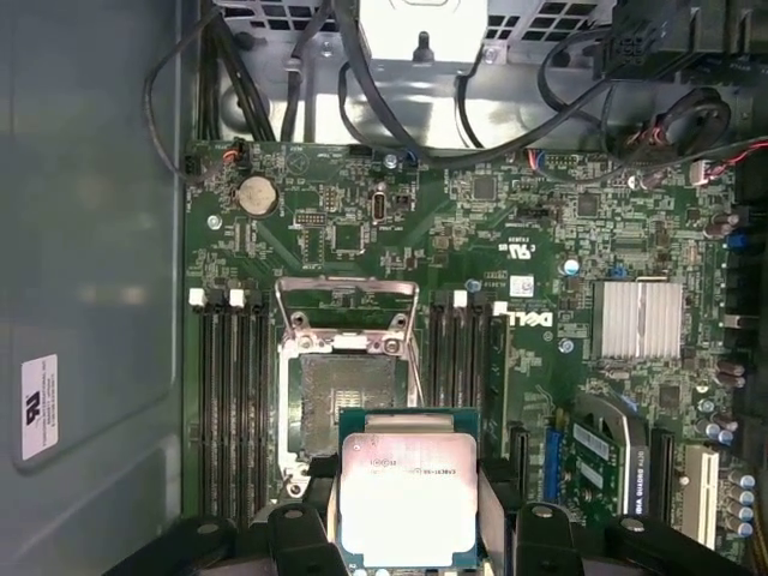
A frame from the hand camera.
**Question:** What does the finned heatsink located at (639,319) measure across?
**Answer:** 4.7 cm.

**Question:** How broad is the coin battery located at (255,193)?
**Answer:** 2.1 cm.

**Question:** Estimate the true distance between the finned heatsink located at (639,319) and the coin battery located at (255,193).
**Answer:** 21.9 cm.

